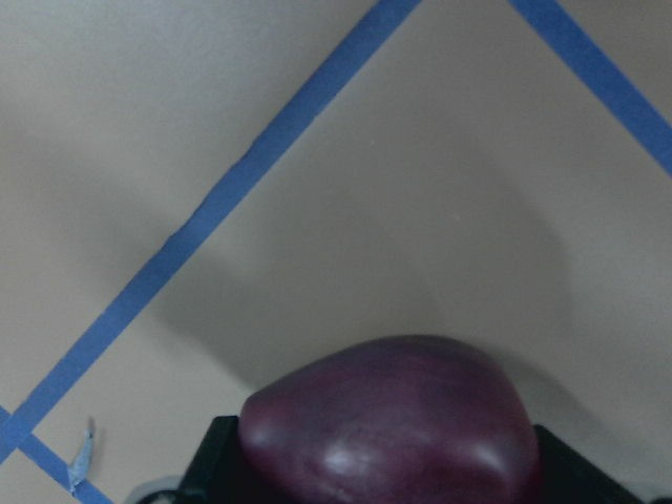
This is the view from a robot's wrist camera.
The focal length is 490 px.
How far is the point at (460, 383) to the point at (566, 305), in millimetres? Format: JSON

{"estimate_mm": 45}

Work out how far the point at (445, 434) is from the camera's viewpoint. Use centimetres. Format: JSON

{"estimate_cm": 14.4}

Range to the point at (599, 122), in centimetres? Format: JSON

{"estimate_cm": 14.9}

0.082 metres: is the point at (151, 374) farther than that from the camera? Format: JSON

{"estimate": true}

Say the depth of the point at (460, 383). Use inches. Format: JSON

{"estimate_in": 6.0}

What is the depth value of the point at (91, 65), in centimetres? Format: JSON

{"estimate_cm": 15.7}

